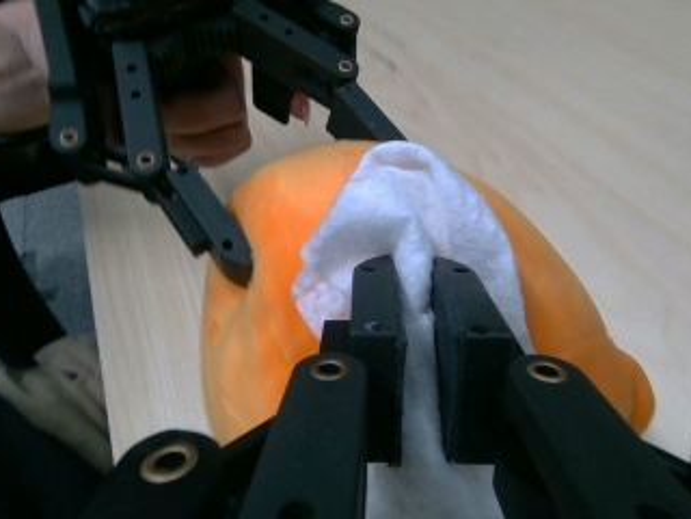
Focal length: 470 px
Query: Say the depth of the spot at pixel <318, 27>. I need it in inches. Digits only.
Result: 7.0
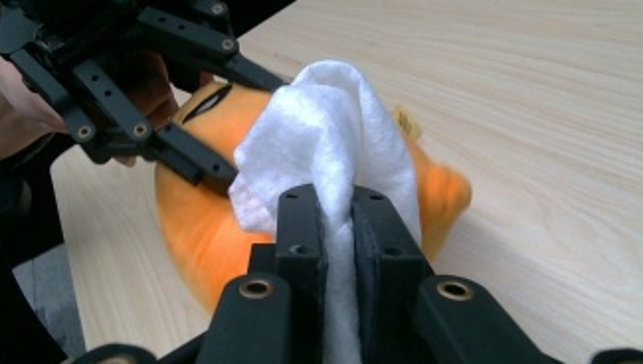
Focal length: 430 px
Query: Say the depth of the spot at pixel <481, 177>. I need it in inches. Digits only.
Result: 10.2
